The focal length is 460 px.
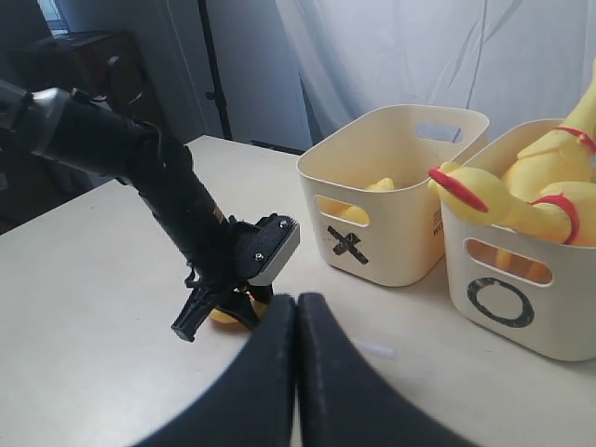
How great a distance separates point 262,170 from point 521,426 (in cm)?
65.1

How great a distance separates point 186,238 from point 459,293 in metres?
0.29

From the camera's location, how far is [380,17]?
2.841 ft

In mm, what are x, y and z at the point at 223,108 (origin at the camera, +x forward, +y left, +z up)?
(1246, 197, 258)

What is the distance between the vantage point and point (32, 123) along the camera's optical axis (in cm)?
32.7

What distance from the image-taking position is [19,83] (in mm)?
2206

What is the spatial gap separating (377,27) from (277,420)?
0.91 metres

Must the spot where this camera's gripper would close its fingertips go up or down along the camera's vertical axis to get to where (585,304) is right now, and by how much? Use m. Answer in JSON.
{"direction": "down", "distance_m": 0.053}

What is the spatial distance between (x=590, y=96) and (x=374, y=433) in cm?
59.5

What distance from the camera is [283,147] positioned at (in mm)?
1586

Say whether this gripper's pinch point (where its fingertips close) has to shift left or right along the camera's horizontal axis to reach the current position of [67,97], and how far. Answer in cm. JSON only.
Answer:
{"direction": "left", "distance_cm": 16.6}

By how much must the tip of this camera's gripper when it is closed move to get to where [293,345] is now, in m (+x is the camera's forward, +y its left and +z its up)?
(-0.028, 0.000, 0.003)

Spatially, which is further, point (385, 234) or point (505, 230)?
point (385, 234)

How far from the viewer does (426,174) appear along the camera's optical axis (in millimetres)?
727

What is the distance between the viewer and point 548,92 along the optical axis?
726 millimetres

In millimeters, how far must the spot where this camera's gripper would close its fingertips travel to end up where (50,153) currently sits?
288

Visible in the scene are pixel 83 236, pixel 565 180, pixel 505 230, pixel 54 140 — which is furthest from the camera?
pixel 83 236

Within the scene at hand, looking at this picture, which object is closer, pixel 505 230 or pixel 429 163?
pixel 505 230

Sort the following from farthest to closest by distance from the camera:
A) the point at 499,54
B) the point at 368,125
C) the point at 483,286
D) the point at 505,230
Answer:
the point at 499,54 → the point at 368,125 → the point at 483,286 → the point at 505,230

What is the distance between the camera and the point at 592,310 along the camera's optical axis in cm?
39.2

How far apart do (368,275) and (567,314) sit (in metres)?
0.23

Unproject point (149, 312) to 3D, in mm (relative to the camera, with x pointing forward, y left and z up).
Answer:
(608, 194, -143)

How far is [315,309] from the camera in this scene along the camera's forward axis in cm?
10.4

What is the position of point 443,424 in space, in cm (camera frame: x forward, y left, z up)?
(40.8, -13.0, -19.4)

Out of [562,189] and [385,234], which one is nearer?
[562,189]

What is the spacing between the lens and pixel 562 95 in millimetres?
715

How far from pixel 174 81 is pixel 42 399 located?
1.62 m
